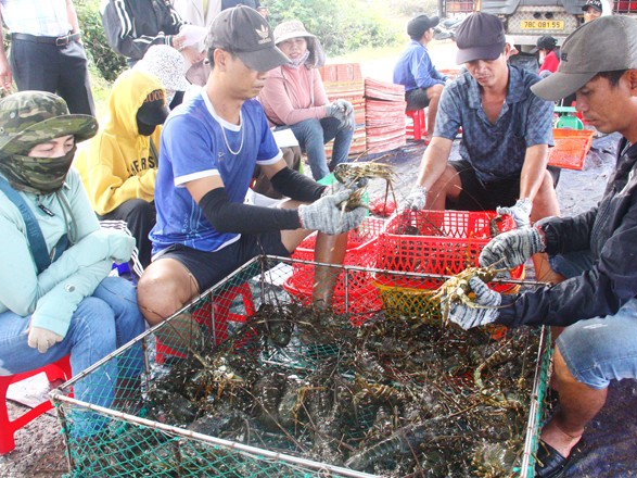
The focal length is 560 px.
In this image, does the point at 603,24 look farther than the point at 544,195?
No

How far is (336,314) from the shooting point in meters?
3.00

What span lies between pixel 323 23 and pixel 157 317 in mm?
19613

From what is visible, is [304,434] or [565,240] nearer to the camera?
[304,434]

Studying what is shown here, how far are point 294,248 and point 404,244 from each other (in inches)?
28.3

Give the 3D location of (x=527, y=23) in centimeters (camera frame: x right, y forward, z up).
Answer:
(376, 1012, 387)

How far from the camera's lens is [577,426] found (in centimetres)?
245

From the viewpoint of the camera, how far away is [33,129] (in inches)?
94.3

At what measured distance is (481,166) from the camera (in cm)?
411

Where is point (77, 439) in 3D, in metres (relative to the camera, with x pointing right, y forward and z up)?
(-0.89, 2.06, -0.74)

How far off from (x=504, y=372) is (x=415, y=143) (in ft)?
21.9

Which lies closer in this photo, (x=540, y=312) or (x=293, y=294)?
(x=540, y=312)

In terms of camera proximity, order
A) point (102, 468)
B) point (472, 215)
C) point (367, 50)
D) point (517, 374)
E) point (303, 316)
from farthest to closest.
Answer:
point (367, 50) > point (472, 215) > point (303, 316) > point (517, 374) > point (102, 468)

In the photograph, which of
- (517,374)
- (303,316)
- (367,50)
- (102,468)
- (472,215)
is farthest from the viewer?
(367,50)

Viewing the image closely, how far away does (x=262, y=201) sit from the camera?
3.92 meters

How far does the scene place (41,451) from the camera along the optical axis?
2.67 m

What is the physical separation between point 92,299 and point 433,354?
163 centimetres

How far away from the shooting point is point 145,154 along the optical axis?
3916 mm

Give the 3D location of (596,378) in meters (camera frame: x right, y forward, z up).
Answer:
(1.12, 2.27, -0.56)

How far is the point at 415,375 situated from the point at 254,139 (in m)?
1.66

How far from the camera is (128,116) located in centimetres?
368

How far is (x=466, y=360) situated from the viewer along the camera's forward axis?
2647 mm

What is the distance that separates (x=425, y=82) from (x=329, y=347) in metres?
6.42
